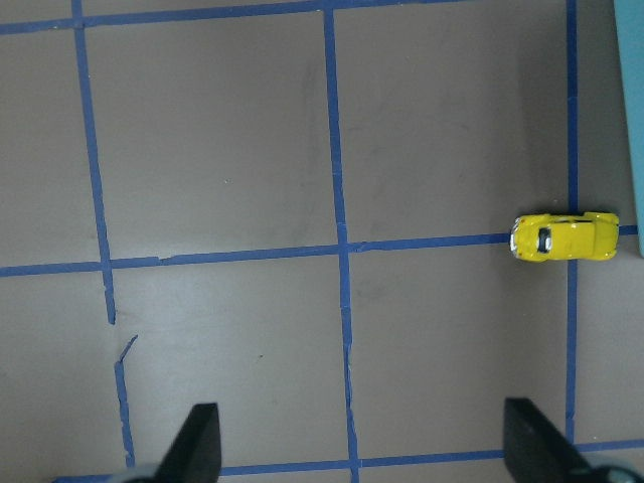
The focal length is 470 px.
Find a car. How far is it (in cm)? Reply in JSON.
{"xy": [539, 236], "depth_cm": 44.7}
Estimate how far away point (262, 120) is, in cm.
46.4
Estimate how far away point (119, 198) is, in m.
0.475
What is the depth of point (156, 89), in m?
0.459
